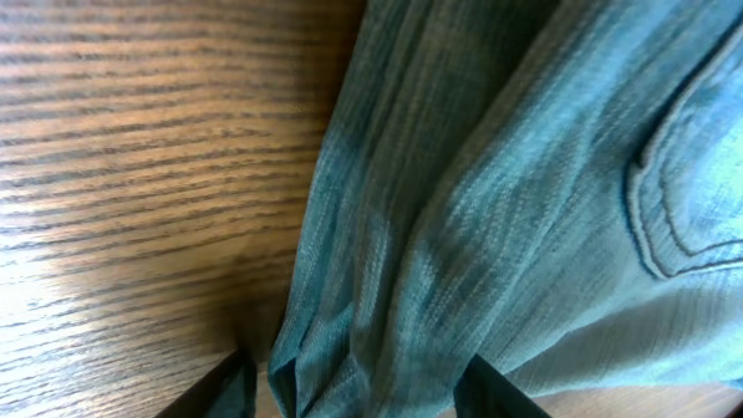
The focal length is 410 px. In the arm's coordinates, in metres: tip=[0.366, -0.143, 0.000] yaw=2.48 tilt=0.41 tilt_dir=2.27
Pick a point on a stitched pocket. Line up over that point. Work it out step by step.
Stitched pocket: pixel (693, 174)
Going straight down, the gripper lands at: (353, 367)
Offset right in the image ≈ 0.094 m
Offset up in the image ≈ 0.036 m
Image right, in the arm's axes = (cos(yaw), sin(yaw)) = (cos(2.48), sin(2.48)) = (-0.789, 0.614)
Image up, in the arm's axes = (-sin(yaw), cos(yaw)) = (-0.614, -0.789)
Move = offset right × image right + offset up × image up = 0.094 × (-0.789, 0.614) + 0.036 × (-0.614, -0.789) = (-0.096, 0.029) m
Target = tip + move = (0.366, -0.143) + (-0.096, 0.029) = (0.270, -0.114) m
Distance to move = √((-0.096)² + 0.029²) = 0.100 m
Lined up before the move (within 0.02 m)? 0.100 ≥ 0.02, so no
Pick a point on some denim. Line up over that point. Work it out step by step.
Denim: pixel (527, 240)
Going straight down, the gripper lands at: (353, 367)
Offset right in the image ≈ 0.032 m
Offset up in the image ≈ 0.035 m
Image right, in the arm's axes = (cos(yaw), sin(yaw)) = (cos(2.48), sin(2.48)) = (-0.789, 0.614)
Image up, in the arm's axes = (-sin(yaw), cos(yaw)) = (-0.614, -0.789)
Move = offset right × image right + offset up × image up = 0.032 × (-0.789, 0.614) + 0.035 × (-0.614, -0.789) = (-0.047, -0.008) m
Target = tip + move = (0.366, -0.143) + (-0.047, -0.008) = (0.319, -0.151) m
Distance to move = √((-0.047)² + (-0.008)²) = 0.048 m
Lined up before the move (within 0.02 m)? 0.048 ≥ 0.02, so no
